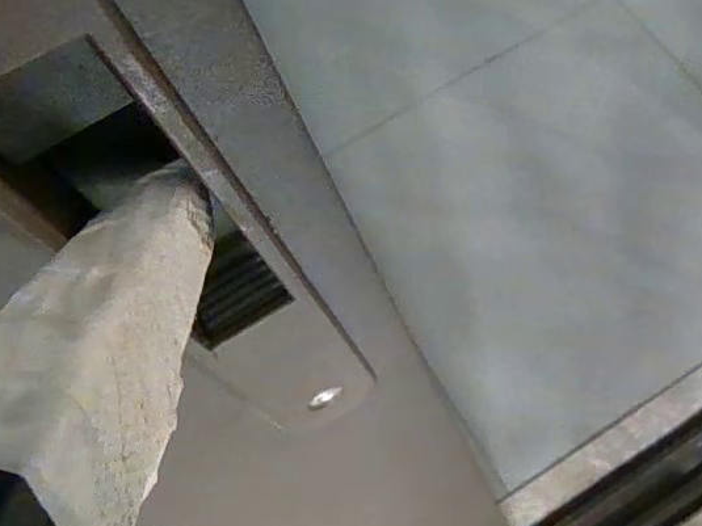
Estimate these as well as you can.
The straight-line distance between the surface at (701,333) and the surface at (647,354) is 84 mm.
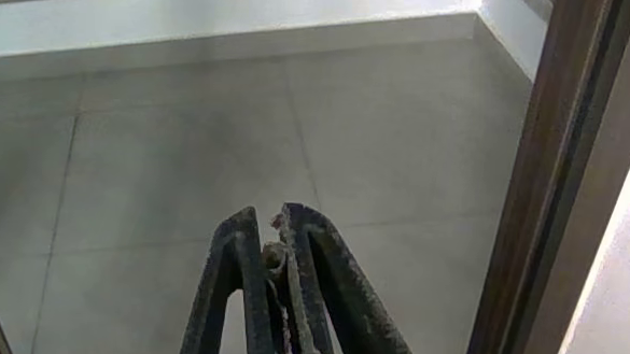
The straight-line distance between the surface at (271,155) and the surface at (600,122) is 1041 mm.
